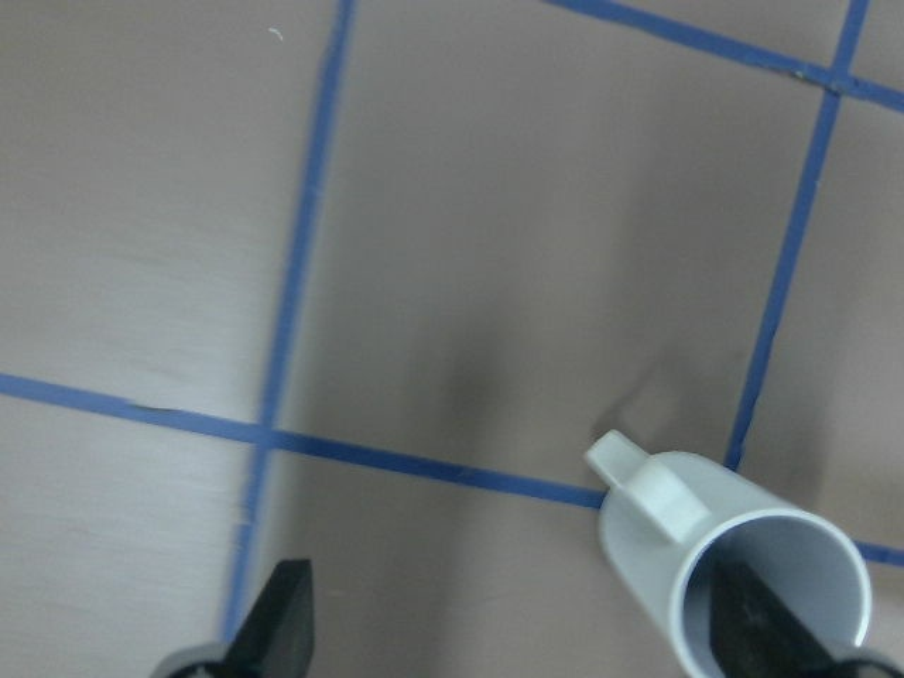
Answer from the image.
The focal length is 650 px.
The cup lies ahead of the gripper tips, along the gripper axis, by 9.7 cm.
To center on the cup, the arm must translate right.
